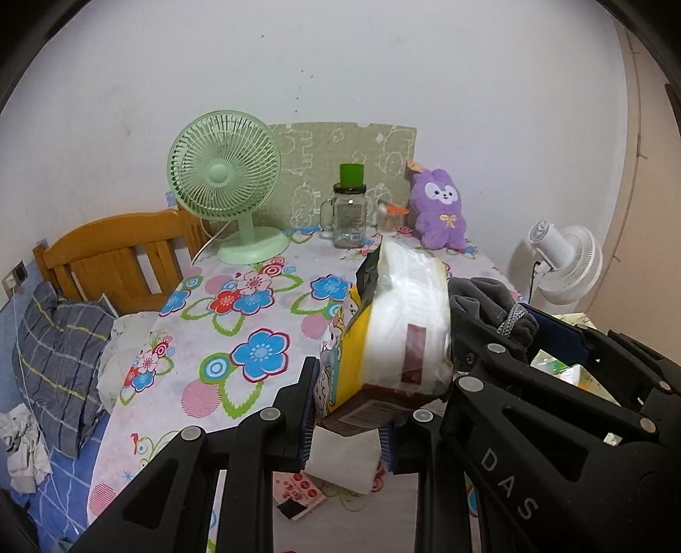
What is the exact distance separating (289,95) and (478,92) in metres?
0.501

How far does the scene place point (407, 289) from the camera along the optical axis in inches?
2.58

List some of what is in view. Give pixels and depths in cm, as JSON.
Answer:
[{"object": "flowered table", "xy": [256, 306], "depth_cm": 41.9}, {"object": "card", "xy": [298, 498], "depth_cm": 18.7}, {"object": "soft tissue pack", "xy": [396, 332], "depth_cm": 5.7}]

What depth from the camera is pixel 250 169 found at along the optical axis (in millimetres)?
388

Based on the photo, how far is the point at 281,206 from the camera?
0.648 metres

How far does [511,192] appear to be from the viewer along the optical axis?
660 millimetres

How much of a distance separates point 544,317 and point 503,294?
0.089 ft

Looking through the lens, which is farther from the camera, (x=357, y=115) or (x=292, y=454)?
(x=357, y=115)

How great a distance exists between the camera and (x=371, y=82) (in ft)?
1.542

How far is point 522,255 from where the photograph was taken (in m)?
0.807

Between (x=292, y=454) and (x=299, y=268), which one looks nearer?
(x=292, y=454)

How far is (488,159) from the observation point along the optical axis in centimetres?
60.0

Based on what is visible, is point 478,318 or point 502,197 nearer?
point 478,318

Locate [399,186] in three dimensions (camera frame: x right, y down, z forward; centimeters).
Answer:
(14.7, -29.6, 64.3)

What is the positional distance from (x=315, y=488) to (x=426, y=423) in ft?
0.639

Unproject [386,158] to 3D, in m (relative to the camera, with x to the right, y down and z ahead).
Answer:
(0.110, -0.354, 0.597)

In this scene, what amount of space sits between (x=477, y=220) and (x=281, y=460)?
2.741 ft

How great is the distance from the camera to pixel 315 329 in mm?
379
